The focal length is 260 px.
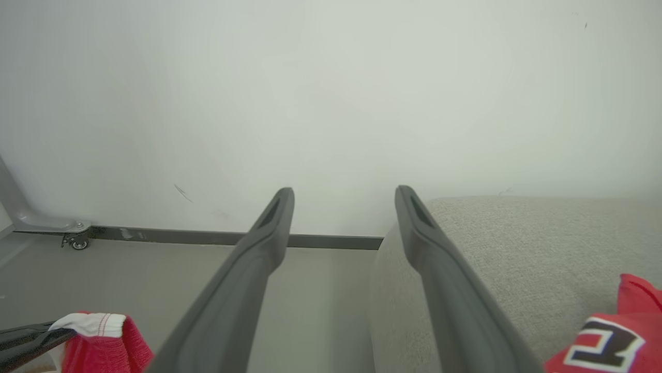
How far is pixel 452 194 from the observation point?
0.695 meters

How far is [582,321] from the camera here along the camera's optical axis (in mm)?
202

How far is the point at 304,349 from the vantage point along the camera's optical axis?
0.553 m

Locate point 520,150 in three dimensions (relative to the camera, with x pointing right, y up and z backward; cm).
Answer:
(46.6, 13.8, -61.8)

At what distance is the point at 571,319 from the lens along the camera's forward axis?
0.671 feet

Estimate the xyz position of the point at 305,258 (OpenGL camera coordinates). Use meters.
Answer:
(-0.078, -0.159, -0.770)

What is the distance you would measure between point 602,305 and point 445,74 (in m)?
0.485

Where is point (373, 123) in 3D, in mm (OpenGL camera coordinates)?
(97, 193, -592)

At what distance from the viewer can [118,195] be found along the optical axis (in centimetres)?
71.2

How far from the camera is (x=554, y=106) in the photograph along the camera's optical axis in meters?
0.555

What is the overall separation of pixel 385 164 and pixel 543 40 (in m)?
0.397

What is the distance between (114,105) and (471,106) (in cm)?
82.6

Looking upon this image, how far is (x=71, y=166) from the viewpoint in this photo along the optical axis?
26.04 inches

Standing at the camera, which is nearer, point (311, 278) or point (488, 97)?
point (488, 97)

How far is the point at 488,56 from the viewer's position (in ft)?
1.661

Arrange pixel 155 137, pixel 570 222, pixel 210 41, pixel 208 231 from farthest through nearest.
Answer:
pixel 208 231 > pixel 155 137 > pixel 210 41 > pixel 570 222

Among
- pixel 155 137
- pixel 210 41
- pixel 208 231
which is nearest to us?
pixel 210 41

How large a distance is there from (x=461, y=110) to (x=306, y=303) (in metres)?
0.591

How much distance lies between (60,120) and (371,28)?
0.769 m

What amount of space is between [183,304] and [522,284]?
69.5 centimetres

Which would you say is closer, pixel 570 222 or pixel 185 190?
pixel 570 222

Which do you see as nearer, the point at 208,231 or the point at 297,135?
the point at 297,135

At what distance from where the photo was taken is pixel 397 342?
1.009ft
